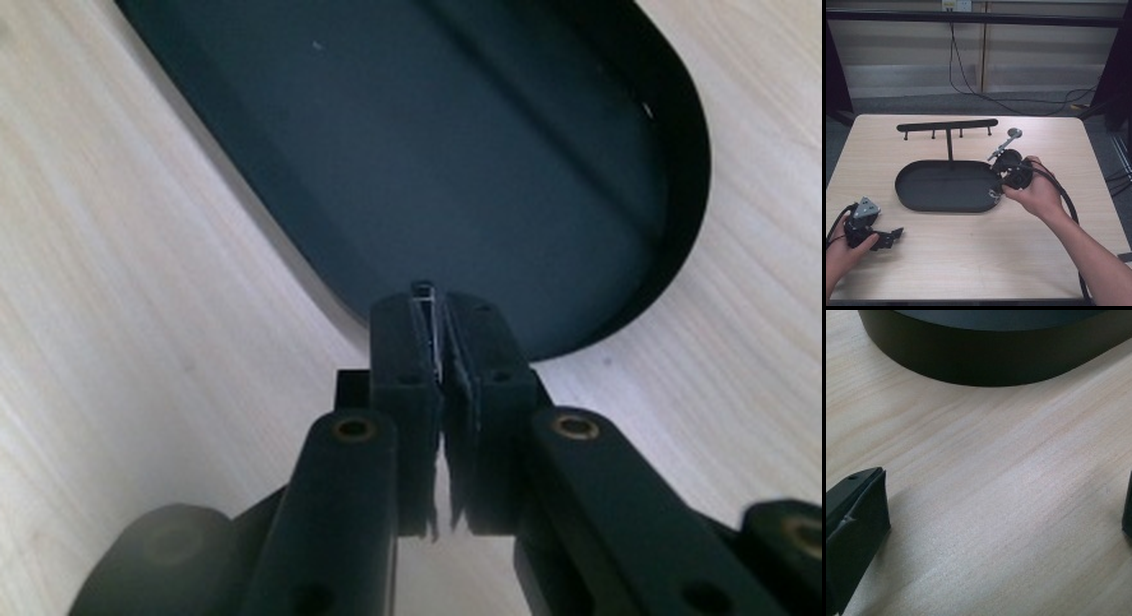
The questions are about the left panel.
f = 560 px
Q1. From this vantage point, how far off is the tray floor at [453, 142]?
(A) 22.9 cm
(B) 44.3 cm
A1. A

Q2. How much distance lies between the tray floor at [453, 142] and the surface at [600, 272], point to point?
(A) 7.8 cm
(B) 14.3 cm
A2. A

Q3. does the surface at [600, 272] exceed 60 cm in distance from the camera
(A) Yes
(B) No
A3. B

